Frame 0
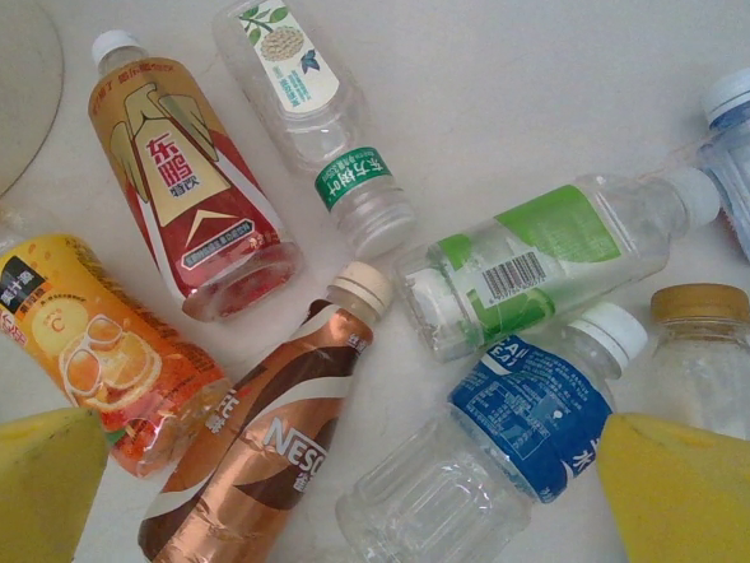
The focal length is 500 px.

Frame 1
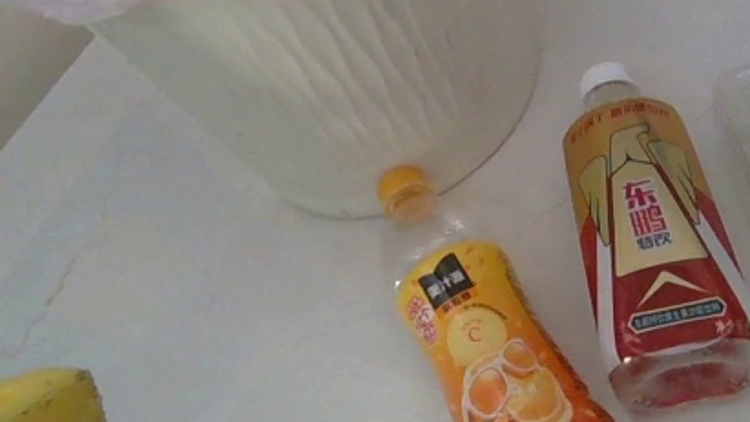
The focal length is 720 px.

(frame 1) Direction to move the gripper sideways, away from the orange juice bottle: left.
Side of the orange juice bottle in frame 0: left.
